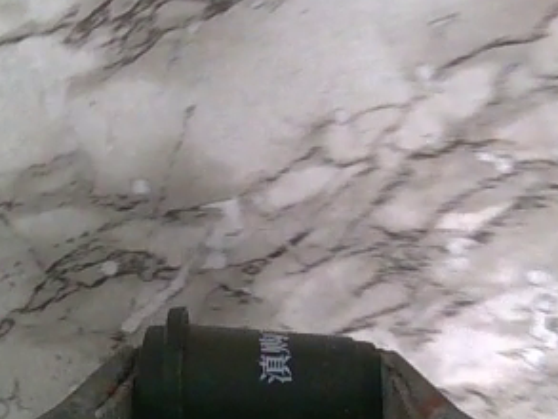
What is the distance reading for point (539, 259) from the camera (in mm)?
207

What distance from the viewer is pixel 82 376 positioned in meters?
0.197

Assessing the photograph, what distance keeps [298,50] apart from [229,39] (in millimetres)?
20

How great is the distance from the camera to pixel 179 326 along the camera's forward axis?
0.133 meters

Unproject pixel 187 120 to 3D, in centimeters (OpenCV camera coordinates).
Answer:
(-2.6, -2.4, 21.1)

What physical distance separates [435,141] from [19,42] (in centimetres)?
12.0

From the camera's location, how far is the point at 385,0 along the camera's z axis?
219 mm

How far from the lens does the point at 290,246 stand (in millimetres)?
206

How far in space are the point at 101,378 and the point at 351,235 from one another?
0.100m

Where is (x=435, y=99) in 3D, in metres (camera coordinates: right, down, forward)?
(0.044, -0.031, 0.215)

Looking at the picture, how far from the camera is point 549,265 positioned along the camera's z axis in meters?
0.207

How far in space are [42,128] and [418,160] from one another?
0.105 metres

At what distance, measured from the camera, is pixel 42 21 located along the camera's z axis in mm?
215

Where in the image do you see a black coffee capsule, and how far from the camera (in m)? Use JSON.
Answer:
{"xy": [271, 410], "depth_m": 0.125}

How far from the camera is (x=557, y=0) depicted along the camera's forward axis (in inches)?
8.71
